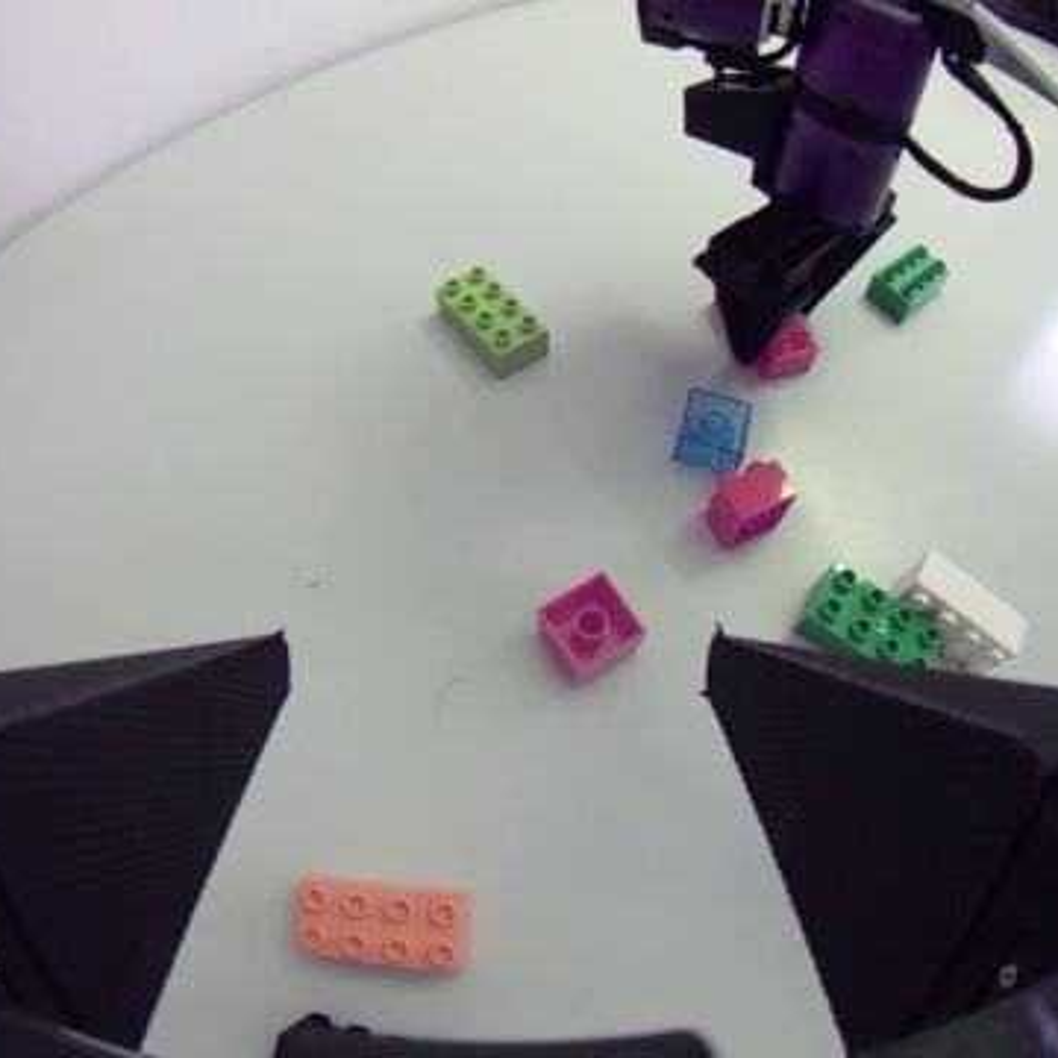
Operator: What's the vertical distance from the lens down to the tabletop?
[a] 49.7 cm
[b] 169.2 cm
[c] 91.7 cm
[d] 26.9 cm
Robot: [d] 26.9 cm
